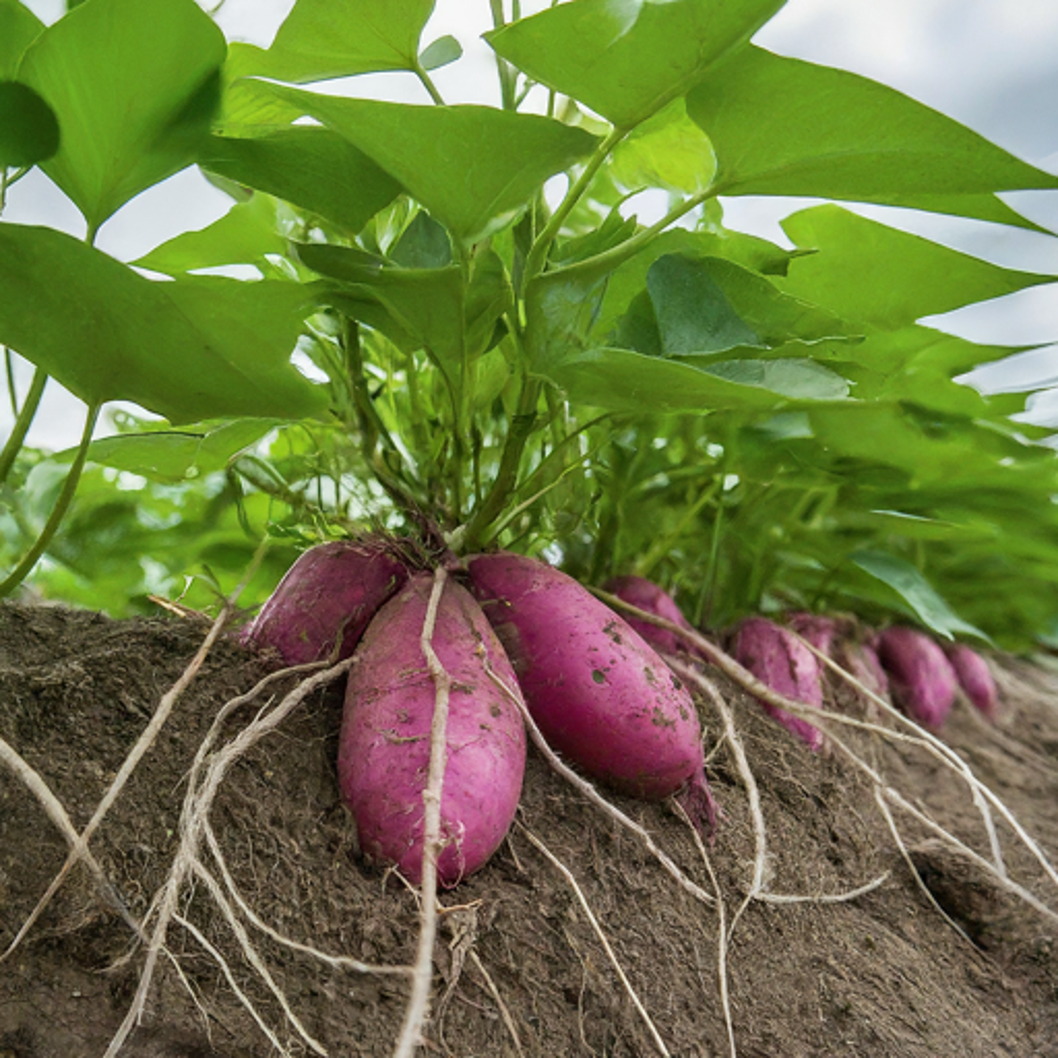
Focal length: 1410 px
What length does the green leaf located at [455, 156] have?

close to 12.6 cm

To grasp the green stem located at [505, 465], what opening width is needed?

About 0.9 cm.

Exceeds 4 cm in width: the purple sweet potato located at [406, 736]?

yes

